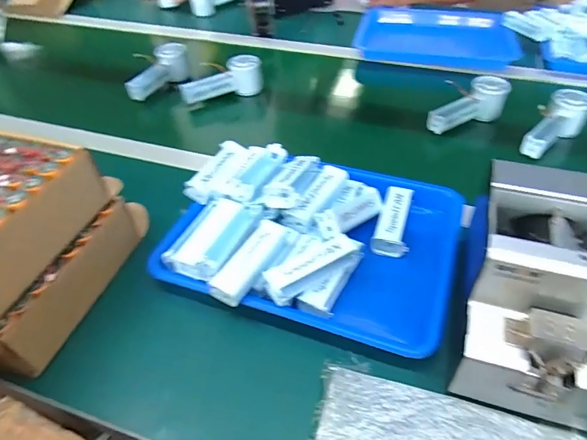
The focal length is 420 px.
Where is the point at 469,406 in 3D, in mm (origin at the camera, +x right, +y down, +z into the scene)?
(162, 170, 373)

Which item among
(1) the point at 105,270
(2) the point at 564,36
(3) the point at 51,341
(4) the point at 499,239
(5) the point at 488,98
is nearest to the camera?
(4) the point at 499,239

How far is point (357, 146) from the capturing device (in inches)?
50.47

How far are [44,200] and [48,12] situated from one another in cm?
98.3

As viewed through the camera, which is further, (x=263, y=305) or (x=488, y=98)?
(x=488, y=98)

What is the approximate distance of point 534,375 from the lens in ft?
1.043

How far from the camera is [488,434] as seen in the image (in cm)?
35.7

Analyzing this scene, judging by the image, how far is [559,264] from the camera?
0.306m

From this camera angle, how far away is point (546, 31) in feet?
2.782

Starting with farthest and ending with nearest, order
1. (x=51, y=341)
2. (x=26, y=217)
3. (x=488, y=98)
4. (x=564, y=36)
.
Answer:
1. (x=564, y=36)
2. (x=488, y=98)
3. (x=51, y=341)
4. (x=26, y=217)

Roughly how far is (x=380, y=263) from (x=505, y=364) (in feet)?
0.624

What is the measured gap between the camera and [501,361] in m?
0.327

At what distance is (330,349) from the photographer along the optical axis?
0.428 m

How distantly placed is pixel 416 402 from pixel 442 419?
0.026m

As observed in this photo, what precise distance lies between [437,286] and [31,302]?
40.5 cm

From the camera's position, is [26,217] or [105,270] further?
[105,270]

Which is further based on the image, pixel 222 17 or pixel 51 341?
pixel 222 17

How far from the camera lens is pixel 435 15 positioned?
1058 mm

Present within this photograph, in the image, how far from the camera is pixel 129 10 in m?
1.349

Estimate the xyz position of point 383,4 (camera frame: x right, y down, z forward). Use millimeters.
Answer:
(235, -561, 1069)

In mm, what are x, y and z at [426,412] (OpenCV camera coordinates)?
(122, 177, 376)

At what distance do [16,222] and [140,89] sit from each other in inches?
18.61

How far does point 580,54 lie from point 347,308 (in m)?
0.757
